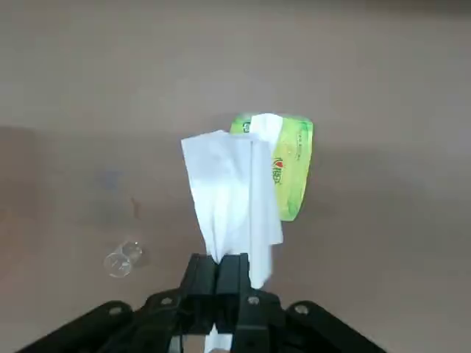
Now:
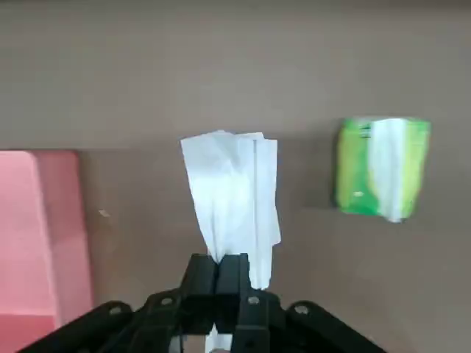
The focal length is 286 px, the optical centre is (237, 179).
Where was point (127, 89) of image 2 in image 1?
[18, 63]
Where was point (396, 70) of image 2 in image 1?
[292, 68]
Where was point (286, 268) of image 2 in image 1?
[177, 264]
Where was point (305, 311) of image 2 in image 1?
on the gripper
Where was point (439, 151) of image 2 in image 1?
[334, 155]
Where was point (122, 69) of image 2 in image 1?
[12, 41]
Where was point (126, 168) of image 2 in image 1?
[15, 146]
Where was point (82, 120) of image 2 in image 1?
out of view
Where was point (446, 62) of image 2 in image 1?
[341, 64]
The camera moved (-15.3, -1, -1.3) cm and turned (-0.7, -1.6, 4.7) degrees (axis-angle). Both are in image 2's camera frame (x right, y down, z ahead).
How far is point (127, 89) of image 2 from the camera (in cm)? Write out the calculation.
In image 1: (18, 63)
Lens distortion: small
Corrected for the turn = (18, 63) rotated by (0.7, 1.6, -4.7) degrees = (21, 79)
Parallax in x = 21 − 127 = -106 px
Pixels from centre = 21 − 237 = -216 px
Depth = (focal length × move right − pixels from centre × move ahead) / parallax = (286 × (-15.3) − (-216) × (-1.3)) / (-106) = (-4375.8 − 280.8) / (-106) = -4656.6 / (-106) = 43.9 cm
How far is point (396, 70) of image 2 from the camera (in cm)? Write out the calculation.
In image 1: (292, 68)
Lens distortion: small
Corrected for the turn = (292, 68) rotated by (0.7, 1.6, -4.7) degrees = (291, 59)
Parallax in x = 291 − 396 = -105 px
Pixels from centre = 291 − 237 = 54 px
Depth = (focal length × move right − pixels from centre × move ahead) / parallax = (286 × (-15.3) − 54 × (-1.3)) / (-105) = (-4375.8 − (-70.2)) / (-105) = -4305.6 / (-105) = 41.0 cm
